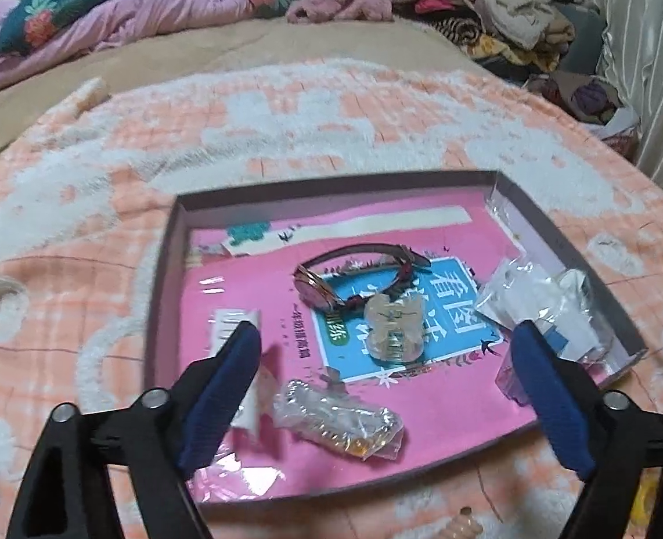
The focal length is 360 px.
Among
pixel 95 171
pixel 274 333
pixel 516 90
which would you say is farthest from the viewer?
pixel 516 90

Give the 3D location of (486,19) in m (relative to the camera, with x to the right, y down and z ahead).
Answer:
(0.675, -1.136, 1.222)

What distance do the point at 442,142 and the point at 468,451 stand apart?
0.40m

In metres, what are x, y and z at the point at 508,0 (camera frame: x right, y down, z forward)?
(0.776, -1.236, 1.149)

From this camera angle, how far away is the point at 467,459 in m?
0.17

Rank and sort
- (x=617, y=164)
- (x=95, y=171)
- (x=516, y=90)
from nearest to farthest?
(x=95, y=171) → (x=617, y=164) → (x=516, y=90)

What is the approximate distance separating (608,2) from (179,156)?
78.95 inches

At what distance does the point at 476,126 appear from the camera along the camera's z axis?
0.48m

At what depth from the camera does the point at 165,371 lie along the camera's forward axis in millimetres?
188

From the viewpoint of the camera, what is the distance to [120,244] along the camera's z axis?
10.68 inches

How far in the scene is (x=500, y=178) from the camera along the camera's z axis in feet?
1.03

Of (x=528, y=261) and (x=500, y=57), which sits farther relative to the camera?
(x=500, y=57)

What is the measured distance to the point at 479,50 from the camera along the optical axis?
1275 millimetres

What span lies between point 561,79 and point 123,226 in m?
1.71

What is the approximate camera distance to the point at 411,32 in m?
1.02

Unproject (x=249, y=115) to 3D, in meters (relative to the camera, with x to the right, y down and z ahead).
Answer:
(-0.121, -0.210, 0.460)

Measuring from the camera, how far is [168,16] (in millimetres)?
953

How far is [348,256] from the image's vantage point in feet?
0.90

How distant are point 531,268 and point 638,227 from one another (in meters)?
0.23

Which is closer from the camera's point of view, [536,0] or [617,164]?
[617,164]

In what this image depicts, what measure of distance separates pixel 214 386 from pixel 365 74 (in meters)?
0.67

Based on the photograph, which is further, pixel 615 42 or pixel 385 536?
pixel 615 42

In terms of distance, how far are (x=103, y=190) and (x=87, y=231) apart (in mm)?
68
